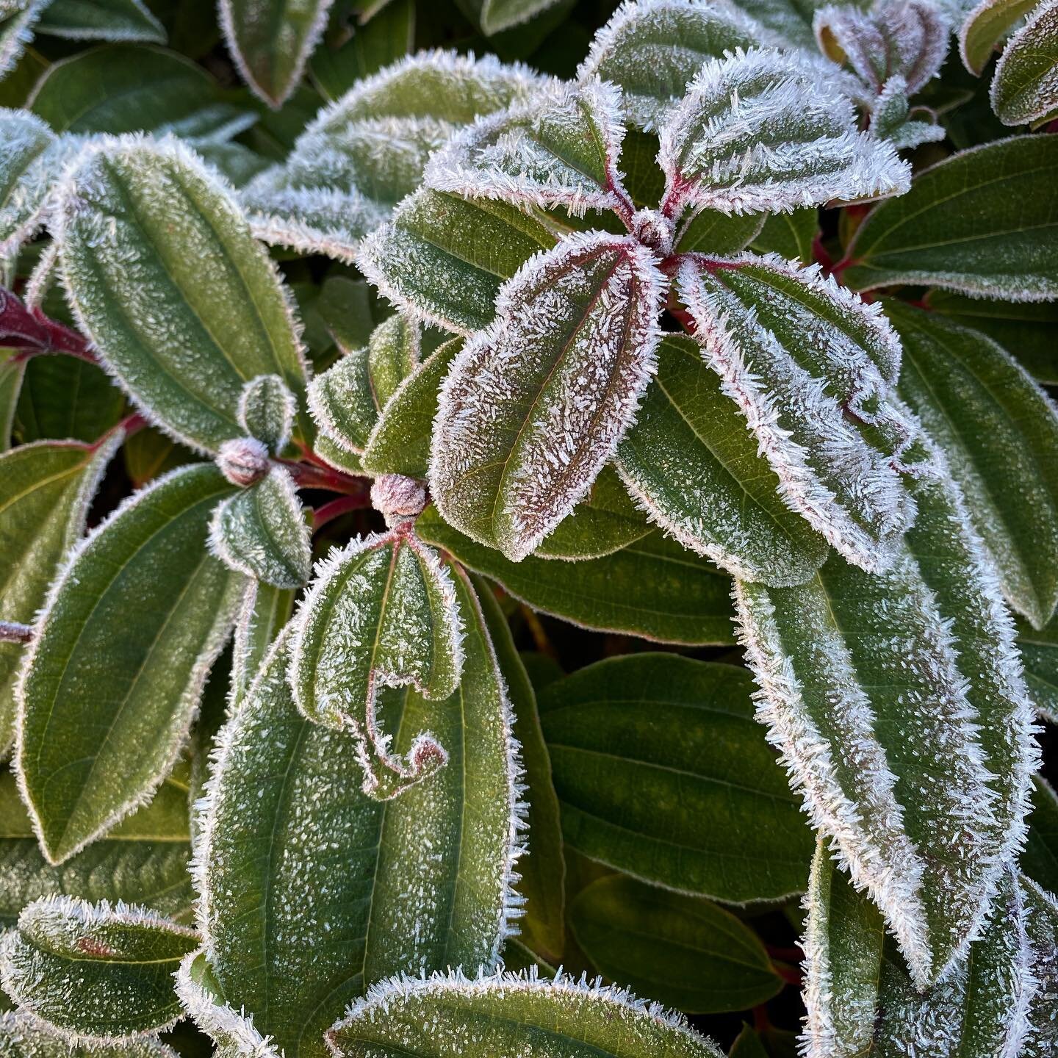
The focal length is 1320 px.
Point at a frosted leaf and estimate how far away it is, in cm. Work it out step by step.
Position in the image: (904, 725)
Endpoints: (930, 450), (943, 979)
Apparent size = sqrt((943 - 930)^2 + (979 - 450)^2) = 529 px
True size: about 10.5 cm
Distance from the camera = focal length * true size / apparent size = 1320 * 10.5 / 529 = 26.2 cm
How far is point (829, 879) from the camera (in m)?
0.26
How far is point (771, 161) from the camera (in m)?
0.25
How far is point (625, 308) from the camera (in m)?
0.26
